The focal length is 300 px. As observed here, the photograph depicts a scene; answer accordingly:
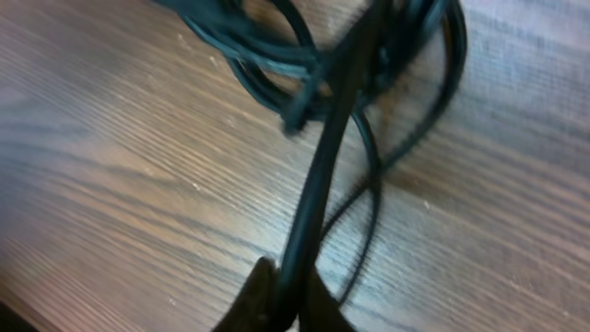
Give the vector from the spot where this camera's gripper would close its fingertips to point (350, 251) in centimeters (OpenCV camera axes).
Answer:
(2.6, 0.4, 4.0)

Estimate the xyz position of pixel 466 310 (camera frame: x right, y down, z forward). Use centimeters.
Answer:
(7.2, 6.0, 12.2)

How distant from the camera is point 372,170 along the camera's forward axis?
0.402ft

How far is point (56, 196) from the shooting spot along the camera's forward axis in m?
0.206

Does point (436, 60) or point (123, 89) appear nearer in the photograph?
point (436, 60)

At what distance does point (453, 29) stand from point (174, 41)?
4.71 inches

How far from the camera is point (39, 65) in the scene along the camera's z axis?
18.2cm

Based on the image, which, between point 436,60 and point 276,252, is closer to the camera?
point 436,60

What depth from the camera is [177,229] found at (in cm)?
17.1

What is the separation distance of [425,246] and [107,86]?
0.181 m

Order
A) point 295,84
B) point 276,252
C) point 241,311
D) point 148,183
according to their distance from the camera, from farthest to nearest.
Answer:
point 148,183, point 276,252, point 295,84, point 241,311

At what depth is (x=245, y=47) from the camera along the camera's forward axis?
12.7cm

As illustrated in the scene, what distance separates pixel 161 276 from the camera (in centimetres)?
18.4

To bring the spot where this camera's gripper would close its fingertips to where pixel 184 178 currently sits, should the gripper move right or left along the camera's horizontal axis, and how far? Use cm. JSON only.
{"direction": "left", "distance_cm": 5.7}

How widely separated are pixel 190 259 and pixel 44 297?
169 mm

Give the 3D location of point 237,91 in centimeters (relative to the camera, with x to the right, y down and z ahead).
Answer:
(-2.5, -3.3, 13.7)

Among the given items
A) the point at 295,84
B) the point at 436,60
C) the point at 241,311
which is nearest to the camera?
the point at 241,311

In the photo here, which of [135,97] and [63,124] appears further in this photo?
[63,124]

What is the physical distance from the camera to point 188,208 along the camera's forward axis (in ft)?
0.538

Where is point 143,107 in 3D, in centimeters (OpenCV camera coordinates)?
(-8.0, -3.1, 16.0)

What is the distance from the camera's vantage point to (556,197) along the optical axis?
10.2 centimetres

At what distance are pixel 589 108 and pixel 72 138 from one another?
0.250 meters

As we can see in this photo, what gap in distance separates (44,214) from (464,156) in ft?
0.882

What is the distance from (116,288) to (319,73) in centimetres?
19.9

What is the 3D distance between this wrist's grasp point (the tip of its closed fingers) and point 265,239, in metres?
0.057

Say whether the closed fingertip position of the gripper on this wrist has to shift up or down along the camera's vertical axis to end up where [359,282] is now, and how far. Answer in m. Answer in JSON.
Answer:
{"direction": "down", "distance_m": 0.019}

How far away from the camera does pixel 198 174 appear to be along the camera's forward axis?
0.512 feet
